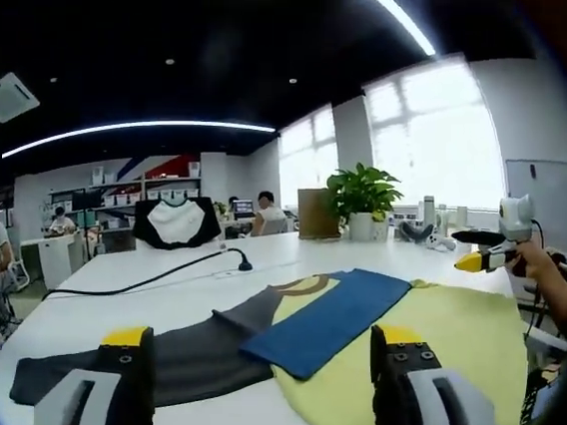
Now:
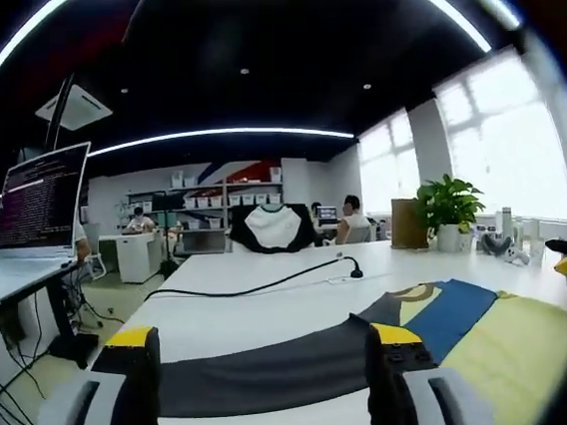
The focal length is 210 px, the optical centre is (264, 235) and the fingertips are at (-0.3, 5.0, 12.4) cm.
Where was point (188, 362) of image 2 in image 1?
[53, 358]
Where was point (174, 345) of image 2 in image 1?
[48, 344]
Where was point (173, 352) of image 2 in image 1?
[45, 350]
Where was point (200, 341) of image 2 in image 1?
[69, 338]
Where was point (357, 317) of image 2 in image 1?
[220, 315]
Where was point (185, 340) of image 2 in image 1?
[59, 337]
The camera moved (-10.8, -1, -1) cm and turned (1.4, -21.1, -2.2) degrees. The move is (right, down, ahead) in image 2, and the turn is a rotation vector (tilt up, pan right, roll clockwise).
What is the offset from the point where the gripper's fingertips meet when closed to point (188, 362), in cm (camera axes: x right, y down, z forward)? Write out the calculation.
Match in image 1: (53, 358)
Lens distortion: too large to triangulate
Estimated depth: about 21.0 cm
Right of the camera: about -9.3 cm
Down from the camera: about 15.4 cm
Offset = (right, down, depth) - fingertips = (-9.3, 15.4, 21.0) - (-0.3, 5.0, 12.4) = (-9.0, 10.4, 8.6) cm
Would closing now pinch that exact spot? no
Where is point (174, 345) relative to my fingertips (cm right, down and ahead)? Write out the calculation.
Match in image 1: (48, 344)
Lens distortion: too large to triangulate
Estimated depth: about 24.5 cm
Right of the camera: about -12.7 cm
Down from the camera: about 15.4 cm
Offset = (right, down, depth) - fingertips = (-12.7, 15.4, 24.5) - (-0.3, 5.0, 12.4) = (-12.4, 10.4, 12.1) cm
Would closing now pinch that exact spot? no
